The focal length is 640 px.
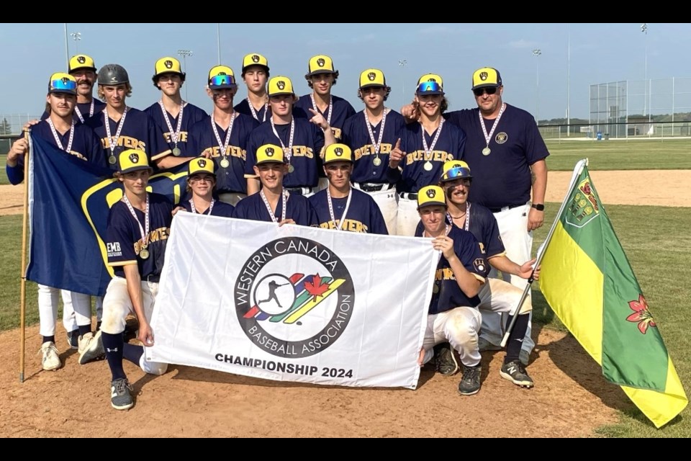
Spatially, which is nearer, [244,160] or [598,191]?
[244,160]

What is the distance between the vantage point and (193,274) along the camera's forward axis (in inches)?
223

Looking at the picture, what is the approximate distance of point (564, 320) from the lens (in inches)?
215

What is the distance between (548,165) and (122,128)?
2766 centimetres

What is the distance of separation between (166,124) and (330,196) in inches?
88.3

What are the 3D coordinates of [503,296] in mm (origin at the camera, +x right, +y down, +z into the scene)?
(1569, 654, 6328)

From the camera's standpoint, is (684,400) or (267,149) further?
(267,149)

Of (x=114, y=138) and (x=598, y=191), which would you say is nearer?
(x=114, y=138)

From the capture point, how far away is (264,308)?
5.57 metres

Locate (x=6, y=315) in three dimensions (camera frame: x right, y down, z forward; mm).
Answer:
(-4355, 1087, 8195)

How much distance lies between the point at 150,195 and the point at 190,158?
84 centimetres

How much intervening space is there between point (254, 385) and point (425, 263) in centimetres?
189

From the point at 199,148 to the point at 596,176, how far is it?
21693 mm

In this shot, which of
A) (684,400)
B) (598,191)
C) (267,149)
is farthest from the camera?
(598,191)

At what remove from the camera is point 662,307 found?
7.96 meters

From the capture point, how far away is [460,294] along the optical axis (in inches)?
233

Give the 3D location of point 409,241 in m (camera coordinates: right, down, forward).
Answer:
(0.57, 0.10, 5.59)

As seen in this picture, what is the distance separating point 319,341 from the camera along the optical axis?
5504 mm

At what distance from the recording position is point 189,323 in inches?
220

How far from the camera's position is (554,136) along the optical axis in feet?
241

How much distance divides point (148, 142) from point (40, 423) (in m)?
3.05

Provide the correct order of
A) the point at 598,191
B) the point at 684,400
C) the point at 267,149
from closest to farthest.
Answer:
the point at 684,400, the point at 267,149, the point at 598,191

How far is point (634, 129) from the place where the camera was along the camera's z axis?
6456 centimetres
